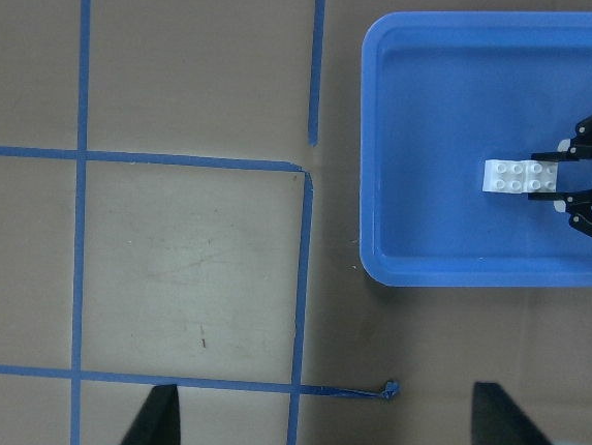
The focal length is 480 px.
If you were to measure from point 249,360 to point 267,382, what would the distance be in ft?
0.101

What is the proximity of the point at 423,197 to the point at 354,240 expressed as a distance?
3.32 inches

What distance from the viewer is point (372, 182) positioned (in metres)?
0.469

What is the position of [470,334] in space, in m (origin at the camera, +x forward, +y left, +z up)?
(0.516, -0.187, -0.120)

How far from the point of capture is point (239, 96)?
0.494m

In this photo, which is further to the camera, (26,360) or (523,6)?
(26,360)

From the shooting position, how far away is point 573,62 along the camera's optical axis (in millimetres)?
482

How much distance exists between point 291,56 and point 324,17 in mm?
52

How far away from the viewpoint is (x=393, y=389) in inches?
20.57

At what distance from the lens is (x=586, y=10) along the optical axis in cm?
47.9

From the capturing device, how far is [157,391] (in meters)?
0.138

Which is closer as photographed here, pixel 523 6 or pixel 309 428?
pixel 523 6

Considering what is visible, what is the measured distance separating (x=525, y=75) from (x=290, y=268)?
1.025ft

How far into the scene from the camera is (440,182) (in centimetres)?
49.8

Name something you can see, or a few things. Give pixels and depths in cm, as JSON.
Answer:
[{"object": "blocks", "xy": [519, 176], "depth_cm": 47.7}, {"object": "tray", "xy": [475, 273], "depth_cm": 47.8}]

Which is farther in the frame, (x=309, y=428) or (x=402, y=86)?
(x=309, y=428)

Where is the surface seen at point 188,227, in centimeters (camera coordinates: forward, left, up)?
(50.9, 11.5, -0.5)

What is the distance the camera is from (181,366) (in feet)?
1.724
